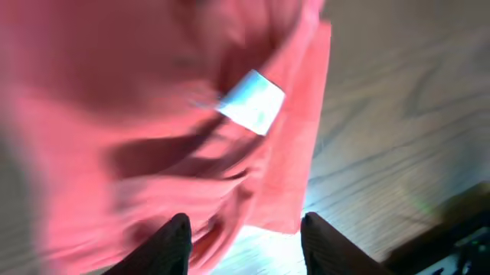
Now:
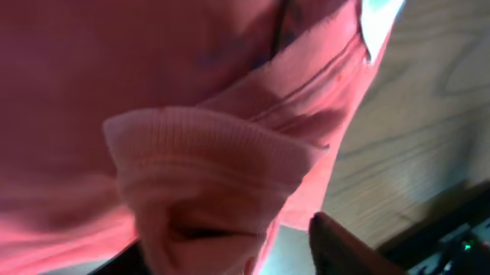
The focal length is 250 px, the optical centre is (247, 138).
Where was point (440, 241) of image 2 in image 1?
[455, 244]
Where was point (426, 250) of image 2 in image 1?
[443, 252]
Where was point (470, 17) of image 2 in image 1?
[419, 53]
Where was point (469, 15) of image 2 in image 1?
[417, 52]
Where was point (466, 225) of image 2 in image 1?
[484, 229]
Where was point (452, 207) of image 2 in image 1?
[475, 210]
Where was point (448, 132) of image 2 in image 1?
[436, 143]
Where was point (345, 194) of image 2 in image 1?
[341, 205]
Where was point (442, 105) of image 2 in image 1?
[419, 123]
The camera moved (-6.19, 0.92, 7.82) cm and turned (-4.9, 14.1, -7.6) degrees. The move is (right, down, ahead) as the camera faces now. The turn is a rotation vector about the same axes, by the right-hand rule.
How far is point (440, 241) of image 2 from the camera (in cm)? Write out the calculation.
In image 1: (455, 244)
Lens distortion: small
Corrected for the turn = (455, 244) rotated by (4.9, -14.1, 7.6) degrees = (352, 225)
Disparity in x = 352 - 440 = -88 px
Pixels from centre = 352 - 247 = 105 px
Depth = (focal length * move right - pixels from centre * move ahead) / disparity = (250 * (-6.19) - 105 * 7.82) / (-88) = (-1547.5 - 821.1) / (-88) = -2368.6 / (-88) = 26.9 cm
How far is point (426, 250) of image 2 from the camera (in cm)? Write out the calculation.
In image 1: (443, 252)
Lens distortion: small
Corrected for the turn = (443, 252) rotated by (4.9, -14.1, 7.6) degrees = (342, 231)
Disparity in x = 342 - 426 = -84 px
Pixels from centre = 342 - 247 = 95 px
Depth = (focal length * move right - pixels from centre * move ahead) / disparity = (250 * (-6.19) - 95 * 7.82) / (-84) = (-1547.5 - 742.9) / (-84) = -2290.4 / (-84) = 27.3 cm
